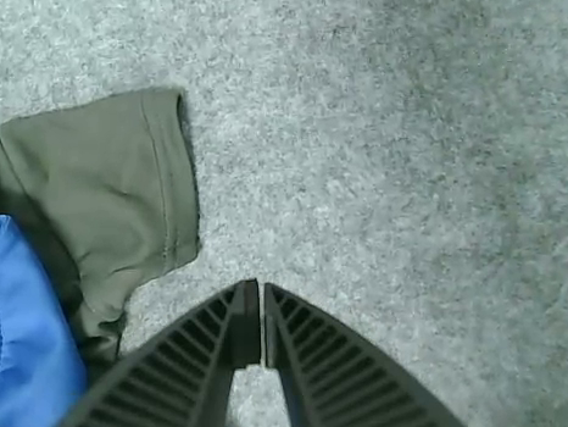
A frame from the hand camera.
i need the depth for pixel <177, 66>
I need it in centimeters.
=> 25.6 cm
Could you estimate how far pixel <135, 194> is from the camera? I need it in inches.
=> 10.3 in
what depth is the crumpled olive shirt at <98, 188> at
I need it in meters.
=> 0.264 m
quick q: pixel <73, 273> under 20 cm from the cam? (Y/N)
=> N
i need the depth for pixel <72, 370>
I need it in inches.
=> 9.8 in
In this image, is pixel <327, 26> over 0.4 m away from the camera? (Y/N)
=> N
